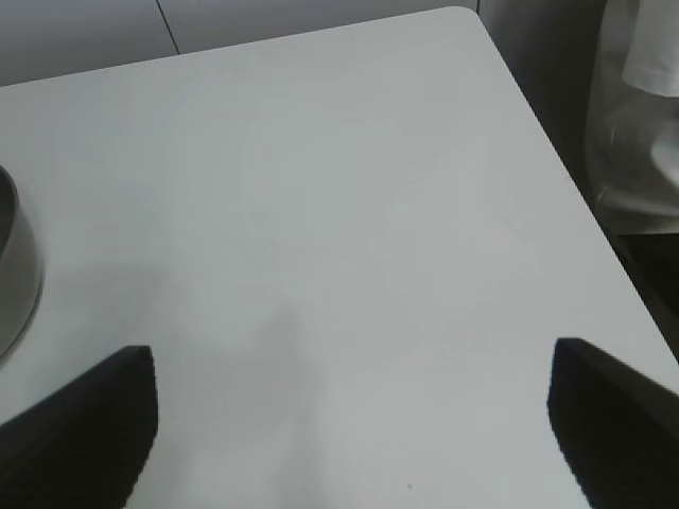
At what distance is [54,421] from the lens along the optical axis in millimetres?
87

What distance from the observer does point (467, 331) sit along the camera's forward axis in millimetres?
376

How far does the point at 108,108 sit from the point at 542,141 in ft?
1.443

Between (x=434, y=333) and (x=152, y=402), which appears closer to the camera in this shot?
(x=152, y=402)

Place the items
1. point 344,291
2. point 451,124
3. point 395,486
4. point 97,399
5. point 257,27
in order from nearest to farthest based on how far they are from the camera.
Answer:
point 97,399
point 395,486
point 344,291
point 451,124
point 257,27

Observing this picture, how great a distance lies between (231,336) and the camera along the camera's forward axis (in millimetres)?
386

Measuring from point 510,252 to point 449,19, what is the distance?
1.188 feet

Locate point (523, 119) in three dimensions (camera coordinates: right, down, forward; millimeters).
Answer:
(171, -117, 520)

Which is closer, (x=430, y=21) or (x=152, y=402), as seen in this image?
(x=152, y=402)

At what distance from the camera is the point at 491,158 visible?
48.8 cm

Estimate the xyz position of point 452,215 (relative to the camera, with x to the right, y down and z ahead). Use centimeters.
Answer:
(9.0, -2.2, 44.7)

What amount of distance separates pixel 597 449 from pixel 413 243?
33.0cm

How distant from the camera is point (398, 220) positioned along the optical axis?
1.470 ft

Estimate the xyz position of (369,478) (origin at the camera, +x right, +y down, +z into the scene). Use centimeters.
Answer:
(1.5, 13.7, 31.7)

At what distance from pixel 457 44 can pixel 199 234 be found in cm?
36.8

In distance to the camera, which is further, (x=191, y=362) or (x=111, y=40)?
(x=111, y=40)

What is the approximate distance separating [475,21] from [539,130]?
0.700 ft

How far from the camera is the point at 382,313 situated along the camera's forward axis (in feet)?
1.281

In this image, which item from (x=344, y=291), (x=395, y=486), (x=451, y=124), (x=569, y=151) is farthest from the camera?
(x=569, y=151)

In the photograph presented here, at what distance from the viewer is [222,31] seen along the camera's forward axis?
0.668 meters

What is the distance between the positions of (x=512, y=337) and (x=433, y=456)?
3.92 inches

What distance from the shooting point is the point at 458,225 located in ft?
1.444

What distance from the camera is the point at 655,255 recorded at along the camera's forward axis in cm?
60.4
